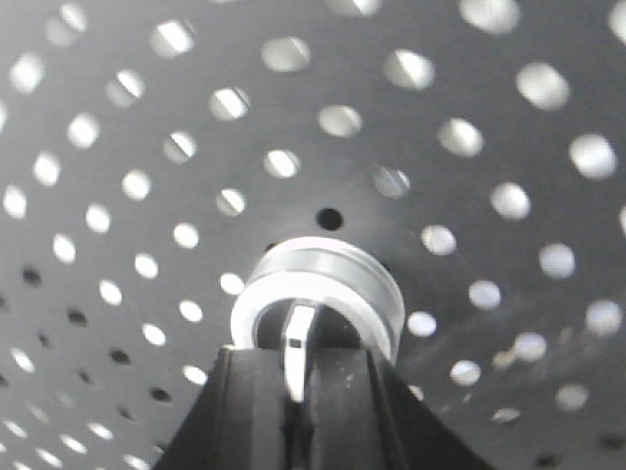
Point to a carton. not visible
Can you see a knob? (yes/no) yes
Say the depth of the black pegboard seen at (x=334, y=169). 5.1 inches
